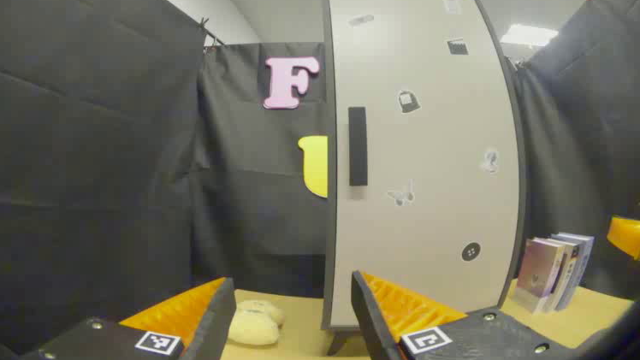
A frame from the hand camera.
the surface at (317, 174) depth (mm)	559
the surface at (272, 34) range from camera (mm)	1149
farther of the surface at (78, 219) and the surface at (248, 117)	surface at (248, 117)
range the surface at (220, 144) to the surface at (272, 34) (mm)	965
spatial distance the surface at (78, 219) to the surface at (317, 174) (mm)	444
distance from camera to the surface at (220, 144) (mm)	514
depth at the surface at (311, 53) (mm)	527
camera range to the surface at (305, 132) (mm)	545
